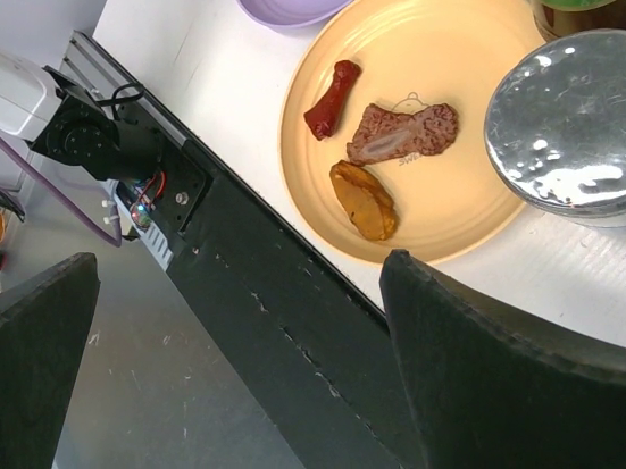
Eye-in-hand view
If a curtain were drawn across the photo starting from the right edge, would the silver lid be hidden before the centre is?

yes

If I pad the canvas so the silver lid ends up centred, which side needs no padding, right or left?

left

Would a small pan to the left move the yellow plate near (x=439, y=32) closer to the edge of the picture?

yes

